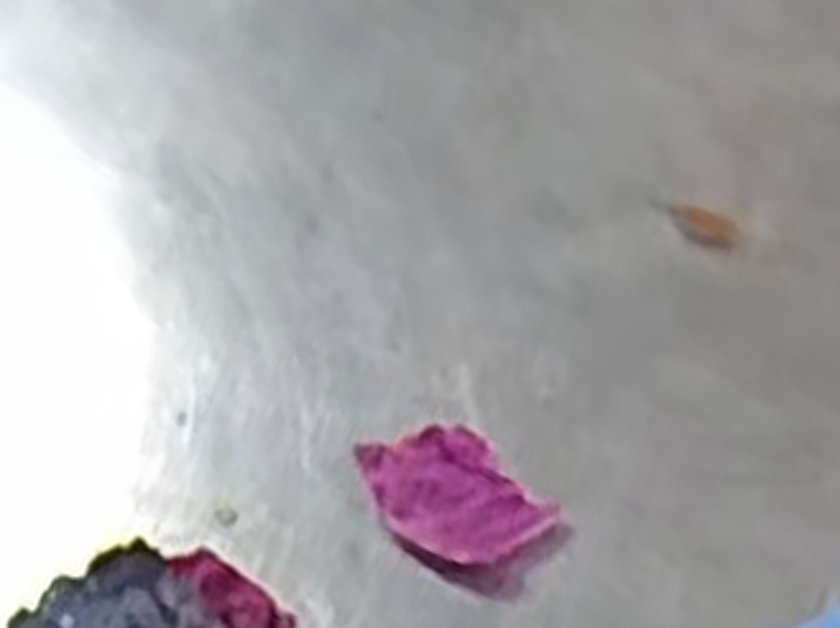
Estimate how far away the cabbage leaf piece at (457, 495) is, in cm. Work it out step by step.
Endpoints: (370, 442), (496, 563)
True span ≈ 6.5 cm
Apparent span = √((496 − 370)² + (563 − 442)²) = 175 px
Focal length ≈ 1870 px
Depth = focal length × true span ÷ apparent span = 1870 × 6.5 ÷ 175 = 69.5 cm
